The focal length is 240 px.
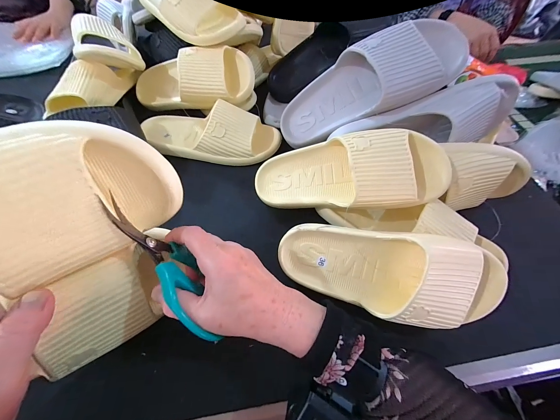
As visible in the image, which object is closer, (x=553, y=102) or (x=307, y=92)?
(x=307, y=92)

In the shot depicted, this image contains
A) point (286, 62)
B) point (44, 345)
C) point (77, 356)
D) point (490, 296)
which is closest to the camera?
point (44, 345)

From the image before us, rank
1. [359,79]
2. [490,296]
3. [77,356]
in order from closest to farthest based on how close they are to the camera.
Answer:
[77,356]
[490,296]
[359,79]

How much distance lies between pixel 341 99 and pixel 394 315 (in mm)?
312

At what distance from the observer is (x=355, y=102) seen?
363 mm

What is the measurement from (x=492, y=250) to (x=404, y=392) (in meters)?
0.234

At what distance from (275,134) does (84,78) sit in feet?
1.089

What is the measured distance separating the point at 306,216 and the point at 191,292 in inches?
8.07

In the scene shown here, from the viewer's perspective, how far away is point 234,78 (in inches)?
16.96

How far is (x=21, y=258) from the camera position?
0.151 m

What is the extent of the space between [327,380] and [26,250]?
23.5cm

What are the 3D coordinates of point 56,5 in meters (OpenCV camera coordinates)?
(-0.656, -0.600, 0.690)

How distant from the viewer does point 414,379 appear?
0.653ft

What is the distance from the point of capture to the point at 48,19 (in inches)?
26.74

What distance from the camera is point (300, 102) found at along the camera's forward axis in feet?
1.302

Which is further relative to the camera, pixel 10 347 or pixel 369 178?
pixel 369 178

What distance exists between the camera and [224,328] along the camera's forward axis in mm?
193

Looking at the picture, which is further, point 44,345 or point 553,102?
point 553,102

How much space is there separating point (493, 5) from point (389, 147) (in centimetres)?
122.2

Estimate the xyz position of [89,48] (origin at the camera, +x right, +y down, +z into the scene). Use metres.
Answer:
(-0.300, -0.255, 0.372)

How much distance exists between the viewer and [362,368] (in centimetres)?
19.7

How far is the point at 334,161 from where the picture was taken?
13.10 inches

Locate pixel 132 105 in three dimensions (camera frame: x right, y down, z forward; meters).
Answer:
(-0.294, -0.210, 0.471)
